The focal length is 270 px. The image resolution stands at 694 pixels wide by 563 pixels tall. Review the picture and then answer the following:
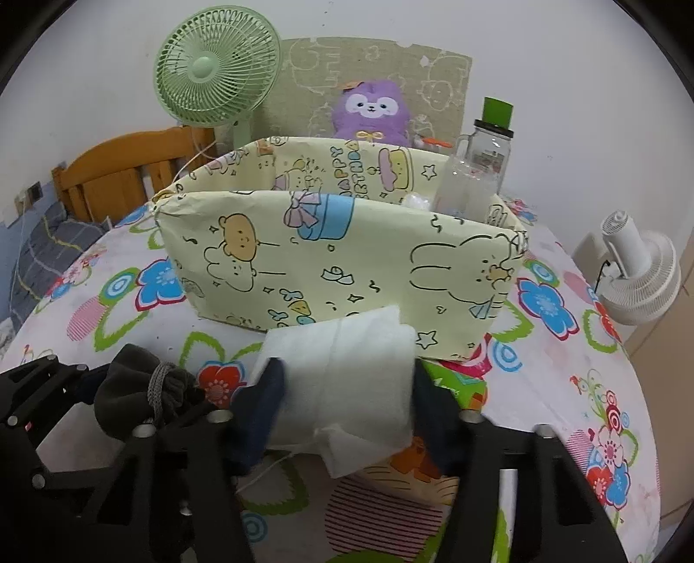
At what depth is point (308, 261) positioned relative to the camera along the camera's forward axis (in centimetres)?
12.1

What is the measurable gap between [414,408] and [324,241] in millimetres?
78

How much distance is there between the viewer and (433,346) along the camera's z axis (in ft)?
0.49

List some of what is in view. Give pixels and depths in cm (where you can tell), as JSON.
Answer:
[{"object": "white fan", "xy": [638, 277]}, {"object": "folded white cloth", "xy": [347, 373], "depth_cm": 10.8}, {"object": "yellow cartoon-print fabric box", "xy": [338, 264], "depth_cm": 12.0}]

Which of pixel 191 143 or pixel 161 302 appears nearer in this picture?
pixel 161 302

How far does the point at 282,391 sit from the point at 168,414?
6.4 centimetres

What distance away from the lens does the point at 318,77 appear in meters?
0.41

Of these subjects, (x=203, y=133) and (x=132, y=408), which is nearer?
(x=132, y=408)

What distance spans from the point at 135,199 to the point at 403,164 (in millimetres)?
843

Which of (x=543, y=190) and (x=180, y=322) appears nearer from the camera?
(x=180, y=322)

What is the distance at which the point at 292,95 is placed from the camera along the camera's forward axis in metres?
0.44

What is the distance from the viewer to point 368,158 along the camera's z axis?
0.22m

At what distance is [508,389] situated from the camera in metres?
0.15

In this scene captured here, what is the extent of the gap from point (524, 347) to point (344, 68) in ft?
1.85

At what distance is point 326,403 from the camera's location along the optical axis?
0.335 feet

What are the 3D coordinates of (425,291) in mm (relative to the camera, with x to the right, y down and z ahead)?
(38, -2, 123)

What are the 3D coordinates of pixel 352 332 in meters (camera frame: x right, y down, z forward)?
(0.004, 0.017, 0.122)

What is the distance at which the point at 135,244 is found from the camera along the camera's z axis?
256 mm
